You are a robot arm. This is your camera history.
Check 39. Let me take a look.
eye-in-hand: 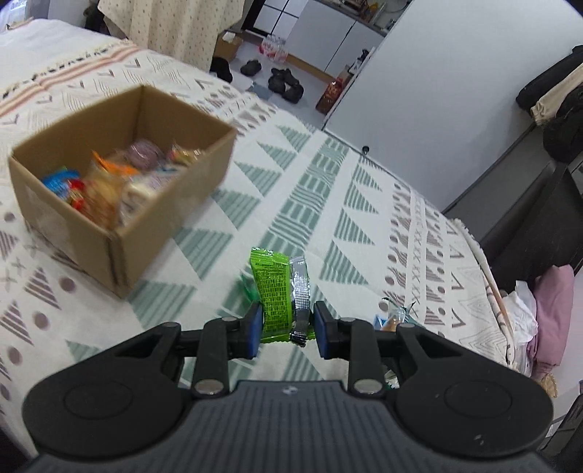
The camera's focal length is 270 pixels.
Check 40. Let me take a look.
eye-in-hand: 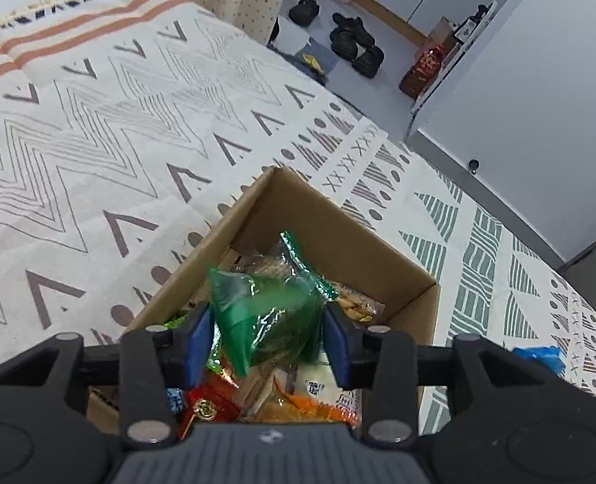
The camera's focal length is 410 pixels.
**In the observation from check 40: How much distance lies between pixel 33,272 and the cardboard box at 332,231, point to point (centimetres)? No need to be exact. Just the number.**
22

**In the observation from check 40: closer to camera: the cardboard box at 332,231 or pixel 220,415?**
pixel 220,415

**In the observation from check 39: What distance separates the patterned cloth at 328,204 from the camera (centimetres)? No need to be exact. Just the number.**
42

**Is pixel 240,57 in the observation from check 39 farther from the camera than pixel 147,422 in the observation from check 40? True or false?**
True

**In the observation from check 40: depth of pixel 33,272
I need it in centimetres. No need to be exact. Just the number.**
24

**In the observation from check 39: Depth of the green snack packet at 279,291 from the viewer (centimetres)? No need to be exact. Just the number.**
14

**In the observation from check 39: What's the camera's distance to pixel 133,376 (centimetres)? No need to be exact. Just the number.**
6

